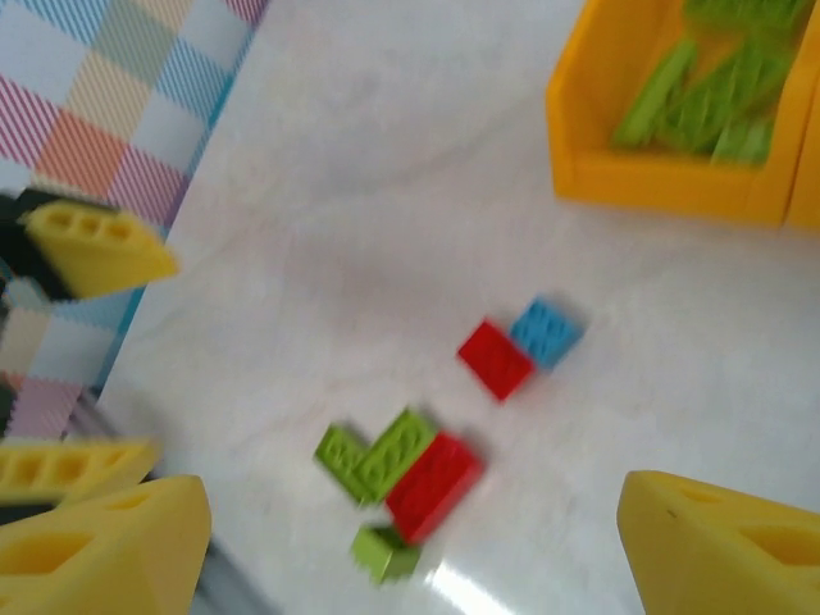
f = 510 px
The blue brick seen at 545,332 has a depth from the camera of 11.8 inches.
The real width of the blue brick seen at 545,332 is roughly 1.3 inches.
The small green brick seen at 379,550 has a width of 1.6 inches.
